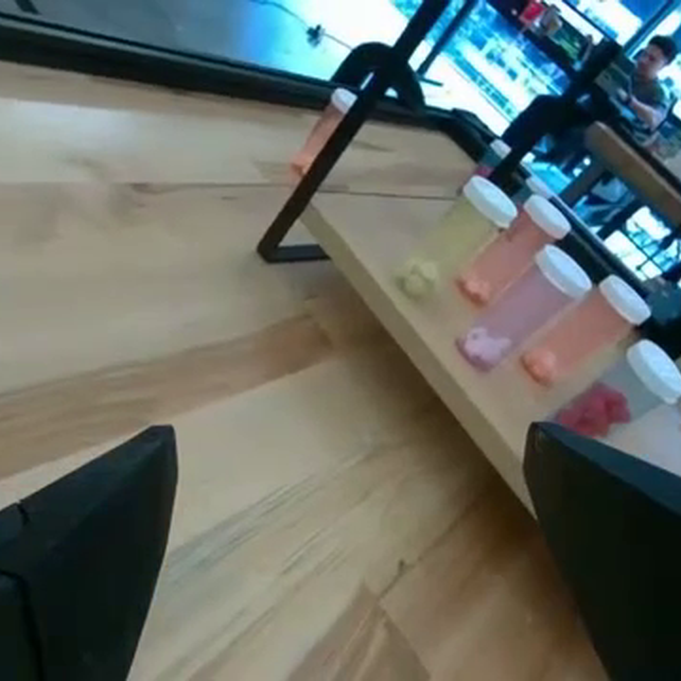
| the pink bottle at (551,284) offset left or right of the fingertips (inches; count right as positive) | 3.9 |
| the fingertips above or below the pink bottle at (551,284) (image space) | below |
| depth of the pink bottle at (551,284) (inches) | 10.4 |
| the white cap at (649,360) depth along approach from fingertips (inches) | 5.3 |
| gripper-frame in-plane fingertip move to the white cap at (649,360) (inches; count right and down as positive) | [5.3, 1.4] |
